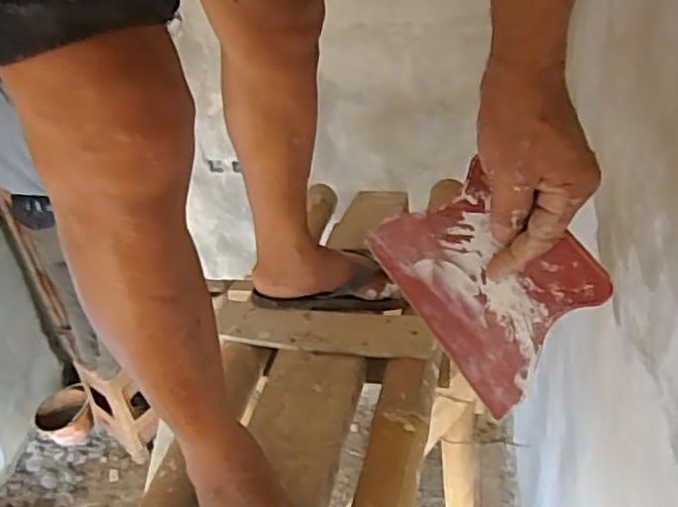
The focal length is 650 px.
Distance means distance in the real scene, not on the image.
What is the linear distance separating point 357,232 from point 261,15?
0.580 metres

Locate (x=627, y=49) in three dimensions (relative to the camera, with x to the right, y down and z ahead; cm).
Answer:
(39.4, -27.9, 88.6)

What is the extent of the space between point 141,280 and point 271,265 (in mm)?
487

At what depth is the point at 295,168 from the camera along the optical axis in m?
0.826

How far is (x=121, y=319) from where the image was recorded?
0.489 m

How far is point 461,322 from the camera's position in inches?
19.05

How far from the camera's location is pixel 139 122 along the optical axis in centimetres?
39.1

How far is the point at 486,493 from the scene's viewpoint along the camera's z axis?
3.871ft

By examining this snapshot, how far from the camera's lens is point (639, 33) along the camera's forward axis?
33.22 inches

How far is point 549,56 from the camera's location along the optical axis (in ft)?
1.262

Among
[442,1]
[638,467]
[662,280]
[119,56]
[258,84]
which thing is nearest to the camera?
[119,56]

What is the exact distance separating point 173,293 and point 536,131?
27.5cm

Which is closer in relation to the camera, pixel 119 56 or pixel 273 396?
pixel 119 56

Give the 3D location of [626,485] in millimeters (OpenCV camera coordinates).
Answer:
(439, 355, 992)

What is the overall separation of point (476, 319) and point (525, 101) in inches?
6.46

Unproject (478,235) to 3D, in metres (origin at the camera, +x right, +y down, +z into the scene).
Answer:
(0.101, -0.013, 0.470)

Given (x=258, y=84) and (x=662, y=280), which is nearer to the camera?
(x=258, y=84)

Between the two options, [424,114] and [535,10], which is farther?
[424,114]

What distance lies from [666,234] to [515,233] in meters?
0.454

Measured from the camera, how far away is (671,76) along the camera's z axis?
77.1cm

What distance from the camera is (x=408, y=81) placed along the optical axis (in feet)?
7.741

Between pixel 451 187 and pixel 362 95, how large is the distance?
4.098ft

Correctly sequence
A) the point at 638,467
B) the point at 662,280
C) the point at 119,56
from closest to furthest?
the point at 119,56
the point at 662,280
the point at 638,467
